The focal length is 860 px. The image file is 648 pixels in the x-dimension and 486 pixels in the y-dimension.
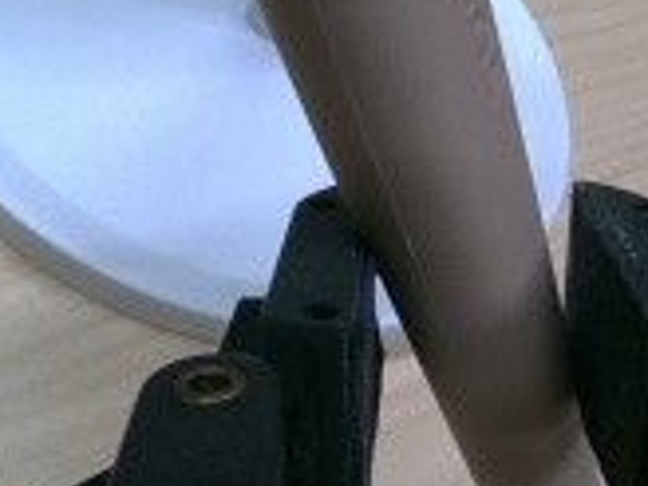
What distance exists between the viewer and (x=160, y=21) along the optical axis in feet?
0.820

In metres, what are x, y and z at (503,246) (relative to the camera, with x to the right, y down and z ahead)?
(0.020, 0.000, 0.093)

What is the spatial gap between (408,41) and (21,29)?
0.177 m

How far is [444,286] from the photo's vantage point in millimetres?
95

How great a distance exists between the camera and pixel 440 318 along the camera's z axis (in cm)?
9.8

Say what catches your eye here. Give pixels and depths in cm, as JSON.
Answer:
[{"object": "handle", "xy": [412, 81], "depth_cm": 8.3}]

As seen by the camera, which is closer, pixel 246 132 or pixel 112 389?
pixel 112 389

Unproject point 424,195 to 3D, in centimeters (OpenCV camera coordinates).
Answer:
(1.1, -0.5, 8.9)

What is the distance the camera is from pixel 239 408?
0.239ft

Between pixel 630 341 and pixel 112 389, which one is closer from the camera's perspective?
pixel 630 341

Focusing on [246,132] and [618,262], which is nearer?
[618,262]

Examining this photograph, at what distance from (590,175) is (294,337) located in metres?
0.240

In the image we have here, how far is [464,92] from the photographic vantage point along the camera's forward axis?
8.5 cm

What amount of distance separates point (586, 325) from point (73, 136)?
156mm

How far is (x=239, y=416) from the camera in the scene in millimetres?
72

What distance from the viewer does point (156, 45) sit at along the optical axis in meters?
0.245

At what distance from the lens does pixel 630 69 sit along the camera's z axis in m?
0.342

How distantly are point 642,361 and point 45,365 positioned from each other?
0.494ft
